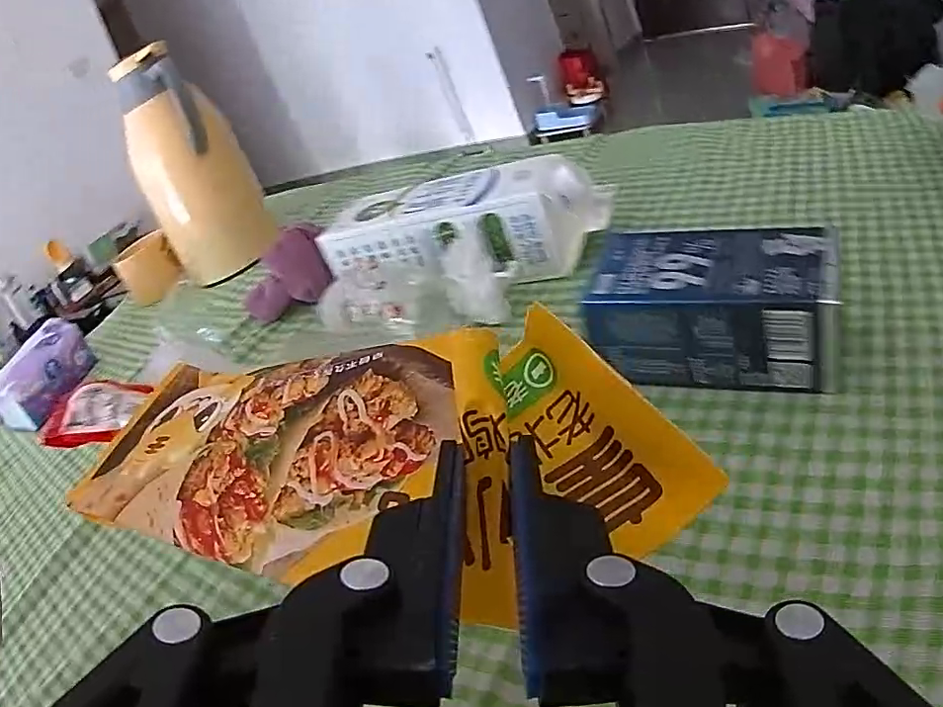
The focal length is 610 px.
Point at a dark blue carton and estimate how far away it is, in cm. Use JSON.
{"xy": [720, 308], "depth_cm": 27.0}
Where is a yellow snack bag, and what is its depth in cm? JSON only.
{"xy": [315, 454], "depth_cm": 14.6}
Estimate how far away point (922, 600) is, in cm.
16.4
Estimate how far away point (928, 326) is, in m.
0.27
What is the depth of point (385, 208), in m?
0.49
